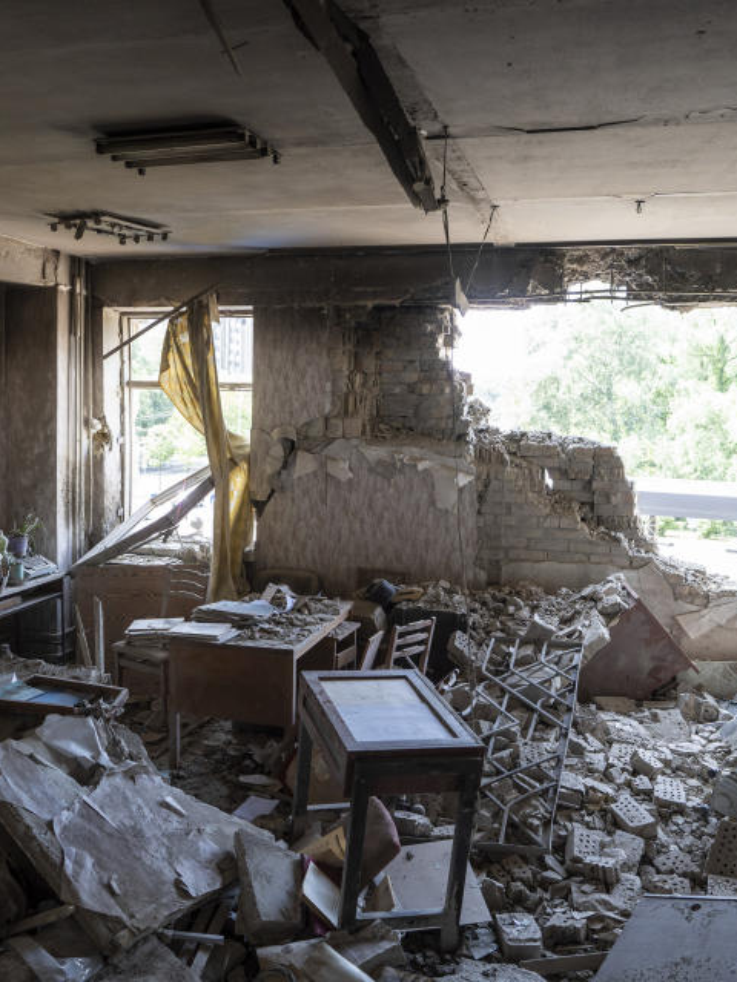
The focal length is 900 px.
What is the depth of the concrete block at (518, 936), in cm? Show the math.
Endpoints: (496, 936), (542, 936)
Actual size ≈ 19.4 cm
Apparent size = 542 - 496 = 46 px
Distance = focal length × actual size / apparent size = 900 × 19.4 / 46 = 379.6 cm
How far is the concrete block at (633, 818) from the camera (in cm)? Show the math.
Endpoints: (613, 801), (655, 838)
Actual size ≈ 29.9 cm
Apparent size = √((655 - 613)² + (838 - 801)²) = 56 px
Distance = focal length × actual size / apparent size = 900 × 29.9 / 56 = 480.5 cm
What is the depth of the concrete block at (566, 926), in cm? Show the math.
Endpoints: (540, 928), (586, 928)
Actual size ≈ 19.8 cm
Apparent size = 586 - 540 = 46 px
Distance = focal length × actual size / apparent size = 900 × 19.8 / 46 = 387.4 cm
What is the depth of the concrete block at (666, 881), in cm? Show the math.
Endpoints: (642, 879), (691, 890)
Actual size ≈ 24.8 cm
Apparent size = √((691 - 642)² + (890 - 879)²) = 50 px
Distance = focal length × actual size / apparent size = 900 × 24.8 / 50 = 446.4 cm
